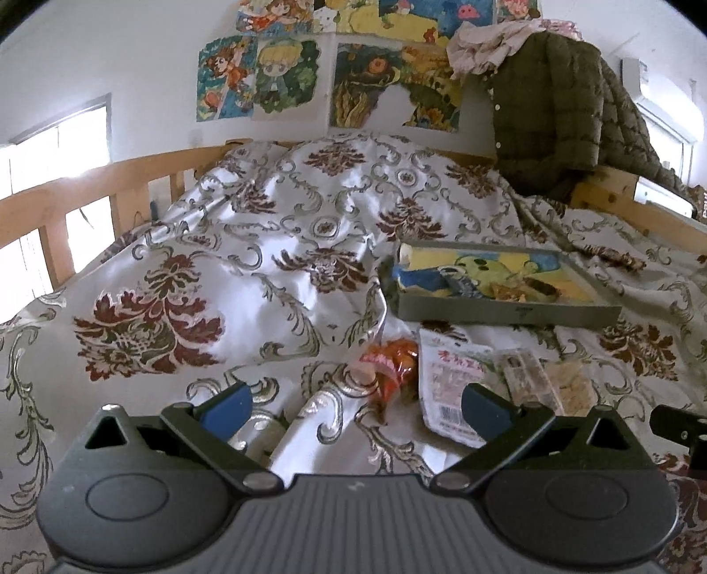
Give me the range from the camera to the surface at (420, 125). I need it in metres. ~1.169 m
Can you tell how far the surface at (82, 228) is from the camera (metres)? ~1.158 m
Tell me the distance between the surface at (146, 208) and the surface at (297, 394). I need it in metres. ~0.556 m
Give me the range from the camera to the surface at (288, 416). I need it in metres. ~0.231 m
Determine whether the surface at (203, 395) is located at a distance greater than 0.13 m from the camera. yes
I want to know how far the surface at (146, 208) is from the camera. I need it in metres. ~0.546 m
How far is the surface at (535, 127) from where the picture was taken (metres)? ~0.809 m
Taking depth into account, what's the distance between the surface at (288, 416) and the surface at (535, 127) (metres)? ~1.061 m
